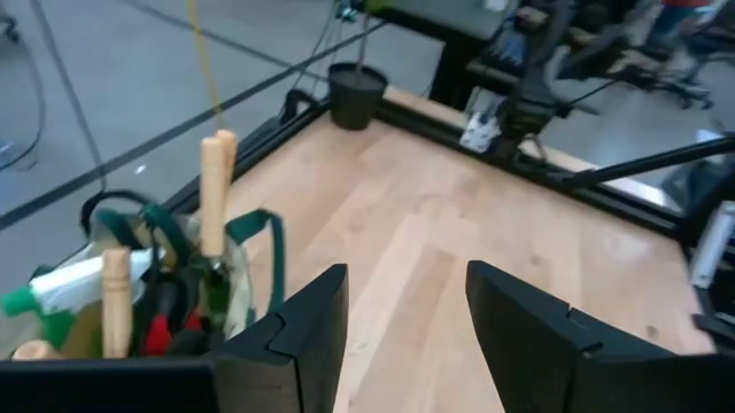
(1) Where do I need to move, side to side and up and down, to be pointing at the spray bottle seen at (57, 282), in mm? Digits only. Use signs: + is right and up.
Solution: [-207, -67]
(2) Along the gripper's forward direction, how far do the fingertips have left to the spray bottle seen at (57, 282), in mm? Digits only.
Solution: 105
